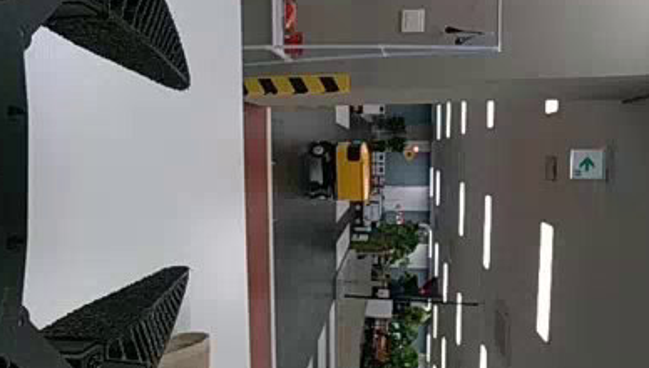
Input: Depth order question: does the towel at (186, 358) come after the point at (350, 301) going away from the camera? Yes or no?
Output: No.
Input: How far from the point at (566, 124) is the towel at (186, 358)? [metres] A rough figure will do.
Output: 3.95
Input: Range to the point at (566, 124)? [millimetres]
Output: 3386
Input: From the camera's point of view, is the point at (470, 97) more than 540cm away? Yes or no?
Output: No.
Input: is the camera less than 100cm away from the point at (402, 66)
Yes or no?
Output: No.
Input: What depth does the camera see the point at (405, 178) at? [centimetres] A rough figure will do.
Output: 992
